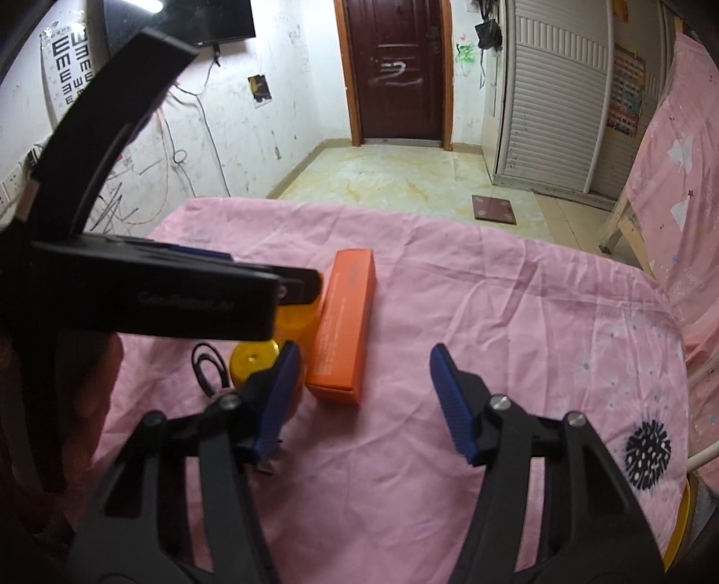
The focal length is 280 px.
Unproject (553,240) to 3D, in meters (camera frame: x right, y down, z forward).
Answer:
(1.078, -0.245, 1.298)

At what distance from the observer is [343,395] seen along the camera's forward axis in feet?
0.390

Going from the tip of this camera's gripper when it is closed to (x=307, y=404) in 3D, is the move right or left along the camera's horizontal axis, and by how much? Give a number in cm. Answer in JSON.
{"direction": "left", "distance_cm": 3.1}

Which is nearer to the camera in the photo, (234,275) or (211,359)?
(234,275)

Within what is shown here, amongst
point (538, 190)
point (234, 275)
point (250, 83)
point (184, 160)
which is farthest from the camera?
point (538, 190)

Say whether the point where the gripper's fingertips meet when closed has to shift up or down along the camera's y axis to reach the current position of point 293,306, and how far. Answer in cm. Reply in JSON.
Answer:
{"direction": "up", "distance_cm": 2.4}

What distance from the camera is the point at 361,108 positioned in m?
2.118

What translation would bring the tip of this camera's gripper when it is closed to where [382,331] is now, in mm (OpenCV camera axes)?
(9, -8, 31)

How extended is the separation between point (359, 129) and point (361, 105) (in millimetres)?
231

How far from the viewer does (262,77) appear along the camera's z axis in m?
1.317

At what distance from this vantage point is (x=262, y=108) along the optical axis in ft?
4.669

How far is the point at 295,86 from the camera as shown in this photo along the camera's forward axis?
5.624 ft

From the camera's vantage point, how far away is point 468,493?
0.307 feet

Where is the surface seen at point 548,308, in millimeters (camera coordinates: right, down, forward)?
(121, 17, 153)

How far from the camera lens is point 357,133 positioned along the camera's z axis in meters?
2.255

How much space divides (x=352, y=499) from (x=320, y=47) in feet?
8.643

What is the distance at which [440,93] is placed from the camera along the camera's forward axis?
1.870 meters

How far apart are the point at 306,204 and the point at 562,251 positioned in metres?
0.227

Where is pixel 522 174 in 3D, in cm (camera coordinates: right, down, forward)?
(110.1, -75.6, 159.3)

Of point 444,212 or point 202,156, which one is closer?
point 202,156

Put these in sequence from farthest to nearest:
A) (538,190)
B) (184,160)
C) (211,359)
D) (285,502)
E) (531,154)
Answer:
(538,190) → (531,154) → (184,160) → (211,359) → (285,502)

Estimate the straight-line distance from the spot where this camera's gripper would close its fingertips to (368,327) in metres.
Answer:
0.031

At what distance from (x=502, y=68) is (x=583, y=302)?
174.2cm

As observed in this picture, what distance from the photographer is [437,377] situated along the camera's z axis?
0.108m

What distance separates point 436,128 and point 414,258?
2.434 metres

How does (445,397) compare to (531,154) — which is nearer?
(445,397)

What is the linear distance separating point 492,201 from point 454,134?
0.928m
